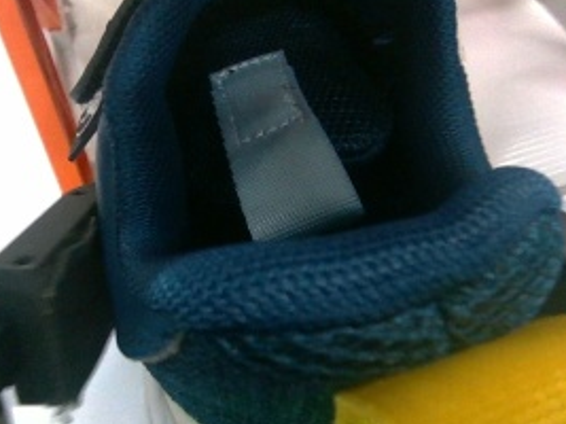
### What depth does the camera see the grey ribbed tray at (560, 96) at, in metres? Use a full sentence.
The grey ribbed tray at (560, 96) is at a depth of 0.208 m.

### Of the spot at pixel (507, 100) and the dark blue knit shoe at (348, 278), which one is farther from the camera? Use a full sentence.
Measured from the camera, the farther of the dark blue knit shoe at (348, 278) and the spot at pixel (507, 100) is the spot at pixel (507, 100).

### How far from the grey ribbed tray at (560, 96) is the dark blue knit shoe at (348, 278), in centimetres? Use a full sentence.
From the dark blue knit shoe at (348, 278) to the grey ribbed tray at (560, 96) it is 19.7 cm.

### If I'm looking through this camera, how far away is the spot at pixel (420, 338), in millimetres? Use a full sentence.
From the lens, the spot at pixel (420, 338) is about 61 mm away.

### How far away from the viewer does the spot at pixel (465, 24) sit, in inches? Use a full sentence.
From the viewpoint of this photo, the spot at pixel (465, 24) is 8.9 in away.

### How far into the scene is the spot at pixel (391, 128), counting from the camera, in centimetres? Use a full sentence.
Relative to the camera, the spot at pixel (391, 128) sits at a depth of 9.0 cm.

